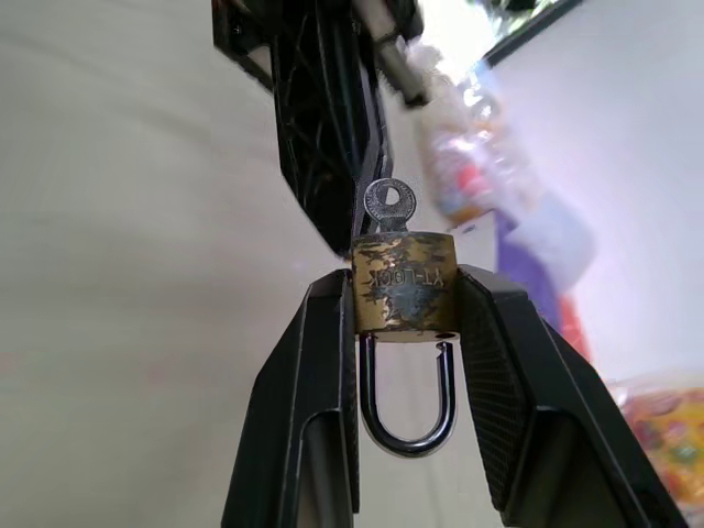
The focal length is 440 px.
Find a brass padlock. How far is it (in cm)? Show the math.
Position in the image: (404, 270)
Edge pixels: (352, 260), (455, 260)
Span in the image = 455 - 352 = 103 px
True span ≈ 2.3 cm
Distance from the camera = focal length · true span / span in the image = 440 · 2.3 / 103 = 9.8 cm
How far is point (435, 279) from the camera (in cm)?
9.5
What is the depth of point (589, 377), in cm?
6.2
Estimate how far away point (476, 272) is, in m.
0.096
